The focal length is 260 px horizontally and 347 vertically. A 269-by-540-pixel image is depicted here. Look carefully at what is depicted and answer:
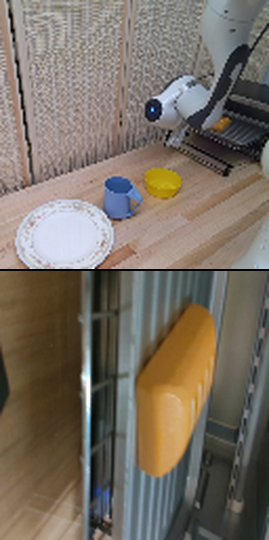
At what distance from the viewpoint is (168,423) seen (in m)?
0.148

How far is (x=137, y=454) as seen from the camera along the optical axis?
16.5 centimetres

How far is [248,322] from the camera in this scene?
0.304 metres

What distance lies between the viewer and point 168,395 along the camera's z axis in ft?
0.470

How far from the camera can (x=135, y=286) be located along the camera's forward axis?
0.415 feet

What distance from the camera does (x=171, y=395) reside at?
14.3 centimetres

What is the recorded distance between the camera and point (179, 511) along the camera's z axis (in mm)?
311

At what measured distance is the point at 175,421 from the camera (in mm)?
148

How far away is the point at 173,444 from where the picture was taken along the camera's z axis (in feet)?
0.507
